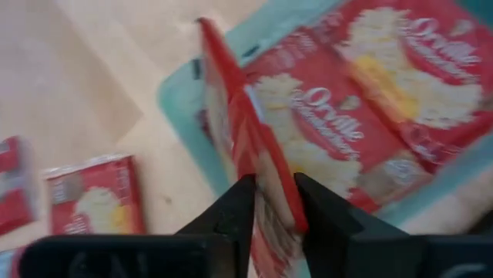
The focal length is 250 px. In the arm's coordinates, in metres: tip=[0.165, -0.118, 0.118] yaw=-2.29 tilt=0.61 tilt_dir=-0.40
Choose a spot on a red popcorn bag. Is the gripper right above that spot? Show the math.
Red popcorn bag: pixel (18, 190)
Going straight down, the gripper lands at: (272, 182)
Gap right in the picture ≈ -0.302 m
Gap up in the picture ≈ -0.004 m
Picture right, in the arm's axes = (cos(yaw), sin(yaw)) = (cos(-2.29), sin(-2.29)) = (-0.659, -0.752)
Picture up, in the arm's axes = (-sin(yaw), cos(yaw)) = (0.752, -0.659)
Move = gap right × picture right + gap up × picture up = -0.302 × (-0.659, -0.752) + (-0.004) × (0.752, -0.659) = (0.196, 0.230) m
Goal = tip + move = (0.165, -0.118) + (0.196, 0.230) = (0.361, 0.112) m
Length of the move = √(0.196² + 0.230²) = 0.302 m
Lined up (within 0.02 m)? 0.302 ≥ 0.02, so no
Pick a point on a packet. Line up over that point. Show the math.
Packet: pixel (95, 192)
Going straight down, the gripper lands at: (272, 182)
Gap right in the picture ≈ -0.199 m
Gap up in the picture ≈ -0.005 m
Picture right, in the arm's axes = (cos(yaw), sin(yaw)) = (cos(-2.29), sin(-2.29)) = (-0.659, -0.752)
Picture up, in the arm's axes = (-sin(yaw), cos(yaw)) = (0.752, -0.659)
Move = gap right × picture right + gap up × picture up = -0.199 × (-0.659, -0.752) + (-0.005) × (0.752, -0.659) = (0.127, 0.153) m
Goal = tip + move = (0.165, -0.118) + (0.127, 0.153) = (0.292, 0.035) m
Length of the move = √(0.127² + 0.153²) = 0.199 m
Lined up to begin with (within 0.02 m)? 0.199 ≥ 0.02, so no
